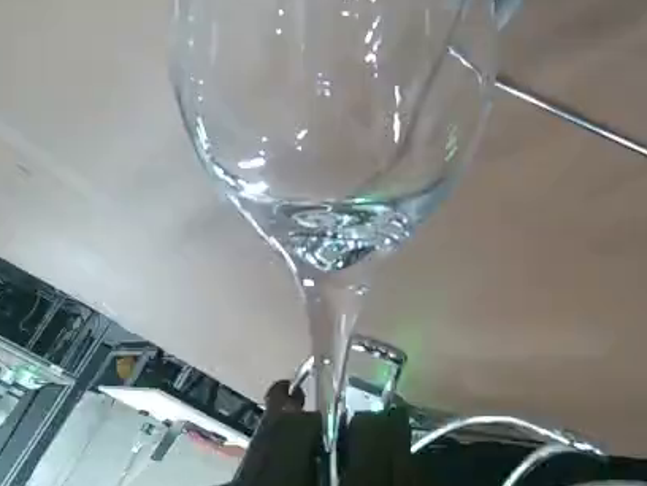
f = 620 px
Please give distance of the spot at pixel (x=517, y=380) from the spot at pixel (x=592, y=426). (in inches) 5.7in
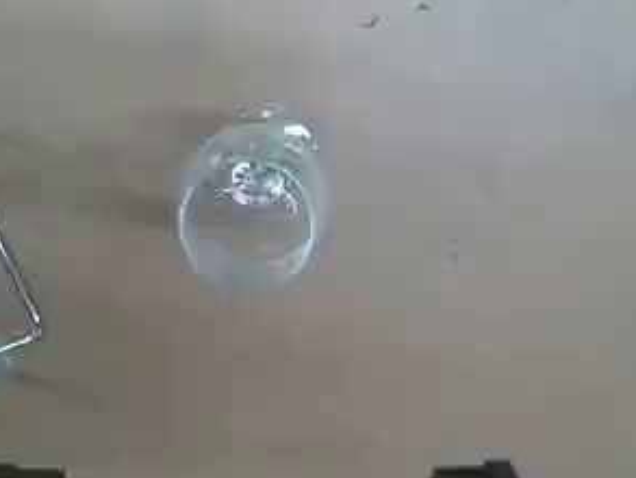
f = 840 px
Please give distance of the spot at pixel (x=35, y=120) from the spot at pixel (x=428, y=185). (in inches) 10.6in
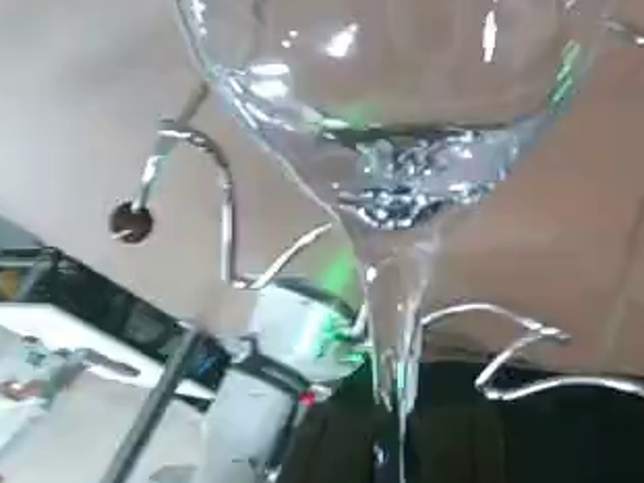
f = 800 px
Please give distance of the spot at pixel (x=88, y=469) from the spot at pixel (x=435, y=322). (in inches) 111.3in
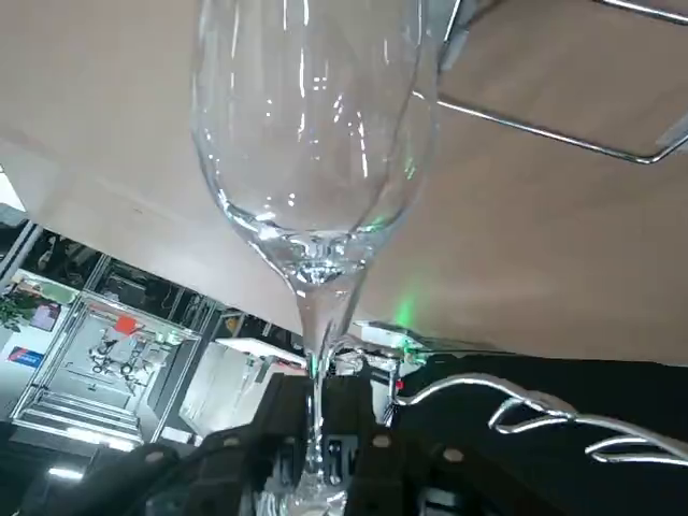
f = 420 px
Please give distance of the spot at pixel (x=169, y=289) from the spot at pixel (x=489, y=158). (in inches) 192.8in
